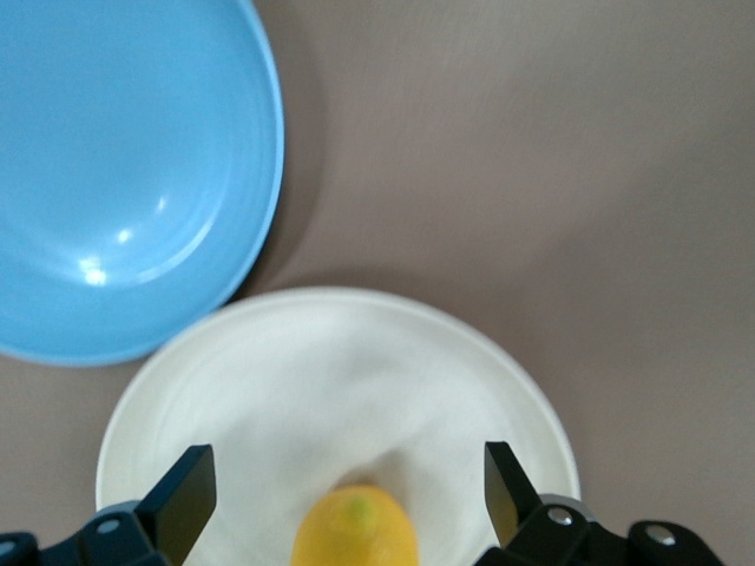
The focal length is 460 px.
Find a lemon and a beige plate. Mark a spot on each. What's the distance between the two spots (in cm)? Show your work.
Lemon: pixel (353, 531), depth ≈ 20.4 cm
Beige plate: pixel (212, 388), depth ≈ 22.3 cm
Offset in the image plane ≈ 9.2 cm
Depth offset = 22.3 − 20.4 = 1.9 cm
Distance = √(offset in the image plane² + depth offset²) = √(9.2² + 1.9²) = 9.4 cm
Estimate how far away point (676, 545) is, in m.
0.091
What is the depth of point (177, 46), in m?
0.200
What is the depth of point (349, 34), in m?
0.193
